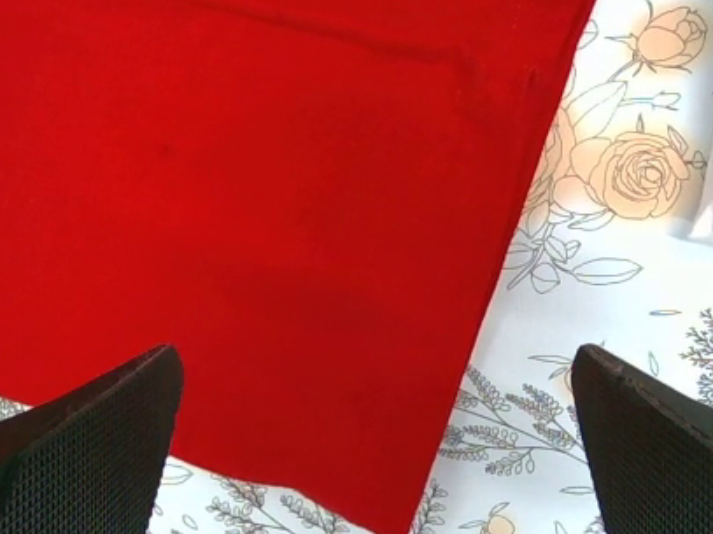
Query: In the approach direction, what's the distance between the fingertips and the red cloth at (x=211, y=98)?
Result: 0.103 metres.
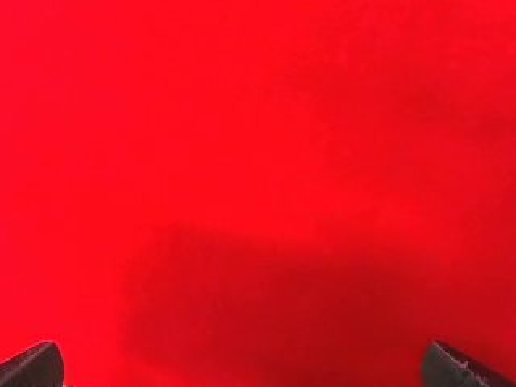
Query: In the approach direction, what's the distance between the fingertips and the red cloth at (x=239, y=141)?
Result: 0.044 metres.
